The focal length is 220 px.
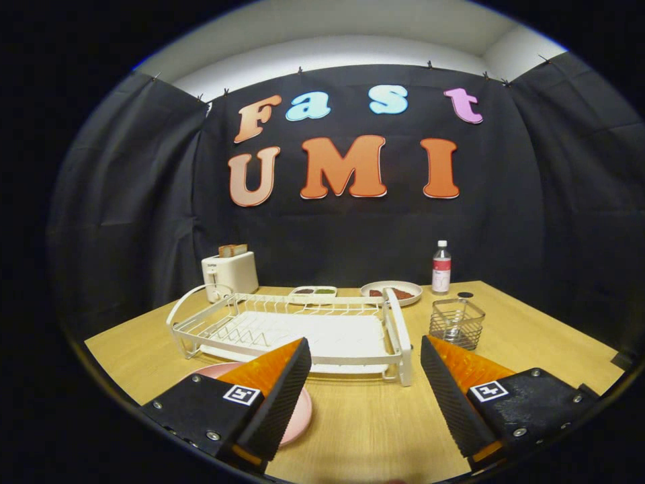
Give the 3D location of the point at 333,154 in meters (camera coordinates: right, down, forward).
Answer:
(0.032, -0.418, 0.851)

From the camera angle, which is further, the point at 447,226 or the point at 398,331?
the point at 447,226

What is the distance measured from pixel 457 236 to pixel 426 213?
169 millimetres

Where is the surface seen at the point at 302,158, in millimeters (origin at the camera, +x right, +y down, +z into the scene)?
(-97, -406, 885)

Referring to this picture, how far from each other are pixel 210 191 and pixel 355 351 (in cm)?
105.1

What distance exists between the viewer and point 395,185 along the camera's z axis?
0.802 metres

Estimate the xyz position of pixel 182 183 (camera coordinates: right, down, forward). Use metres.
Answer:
(-0.750, -0.351, 0.943)

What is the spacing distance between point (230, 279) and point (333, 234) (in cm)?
44.5

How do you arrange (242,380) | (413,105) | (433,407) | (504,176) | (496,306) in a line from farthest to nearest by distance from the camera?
(413,105) → (504,176) → (496,306) → (433,407) → (242,380)

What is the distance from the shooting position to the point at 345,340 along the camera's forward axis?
377 millimetres

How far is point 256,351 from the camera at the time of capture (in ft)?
0.850

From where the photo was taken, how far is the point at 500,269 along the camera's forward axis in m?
0.692

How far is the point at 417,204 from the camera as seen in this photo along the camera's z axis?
0.786 m

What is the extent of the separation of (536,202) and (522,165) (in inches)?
8.02

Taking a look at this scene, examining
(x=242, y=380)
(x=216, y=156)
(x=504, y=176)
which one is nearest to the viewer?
(x=242, y=380)

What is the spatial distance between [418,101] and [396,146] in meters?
0.322

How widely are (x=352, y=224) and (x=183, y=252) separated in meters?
0.834

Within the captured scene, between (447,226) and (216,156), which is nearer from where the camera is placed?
(447,226)

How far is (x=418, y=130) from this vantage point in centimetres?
75.7

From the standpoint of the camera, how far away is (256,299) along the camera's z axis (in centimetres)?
50.9

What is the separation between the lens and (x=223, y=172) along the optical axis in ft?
3.242

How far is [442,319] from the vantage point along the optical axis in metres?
0.292

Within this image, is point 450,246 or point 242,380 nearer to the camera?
point 242,380
